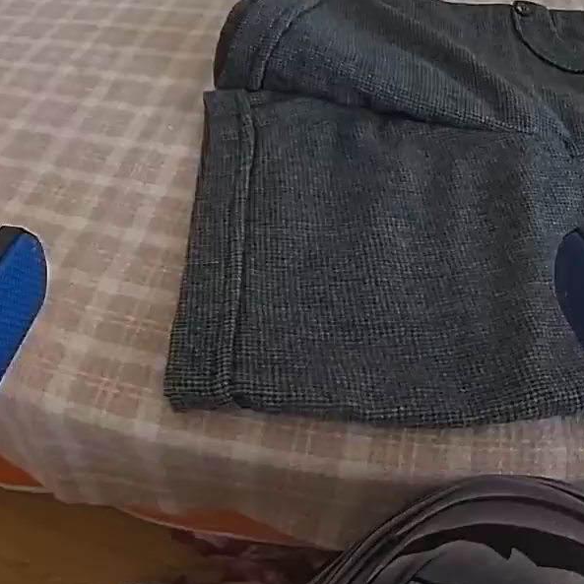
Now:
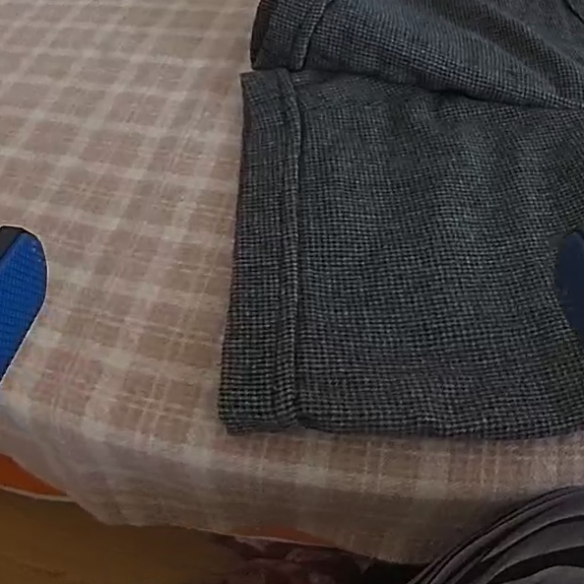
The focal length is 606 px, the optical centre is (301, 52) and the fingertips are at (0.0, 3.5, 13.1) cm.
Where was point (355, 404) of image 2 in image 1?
[285, 388]
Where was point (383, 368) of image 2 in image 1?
[313, 358]
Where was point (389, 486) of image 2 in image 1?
[315, 464]
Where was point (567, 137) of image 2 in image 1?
[502, 158]
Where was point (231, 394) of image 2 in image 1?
[176, 374]
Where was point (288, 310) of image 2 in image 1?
[230, 304]
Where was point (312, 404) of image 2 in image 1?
[247, 385]
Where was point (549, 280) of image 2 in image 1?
[473, 286]
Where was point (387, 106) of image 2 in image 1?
[334, 125]
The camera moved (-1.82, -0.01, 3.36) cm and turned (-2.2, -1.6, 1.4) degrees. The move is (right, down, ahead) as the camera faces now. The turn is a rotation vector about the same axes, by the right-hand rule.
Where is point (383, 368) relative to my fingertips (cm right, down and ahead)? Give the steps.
In image 1: (313, 358)
Lens distortion: too large to triangulate
Estimated depth ~ 22.3 cm
Right of the camera ~ 3.4 cm
Down from the camera ~ 13.0 cm
From the fingertips = (right, down, depth) - fingertips = (3.4, 13.0, 22.3) - (0.0, 3.5, 13.1) = (3.4, 9.5, 9.2) cm
Would closing now pinch that exact spot? no
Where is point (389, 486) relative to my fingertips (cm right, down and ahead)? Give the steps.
In image 1: (315, 464)
Lens distortion: too large to triangulate
Estimated depth ~ 18.9 cm
Right of the camera ~ 3.4 cm
Down from the camera ~ 16.8 cm
From the fingertips = (right, down, depth) - fingertips = (3.4, 16.8, 18.9) - (0.0, 3.5, 13.1) = (3.4, 13.3, 5.8) cm
Would closing now pinch that exact spot? no
